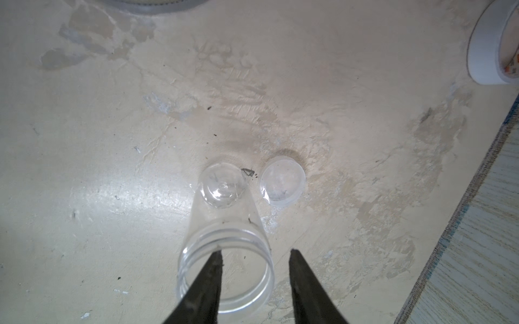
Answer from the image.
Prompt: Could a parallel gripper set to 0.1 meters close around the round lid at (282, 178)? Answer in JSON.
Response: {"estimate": true}

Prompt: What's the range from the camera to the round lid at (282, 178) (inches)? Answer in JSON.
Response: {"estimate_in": 8.4}

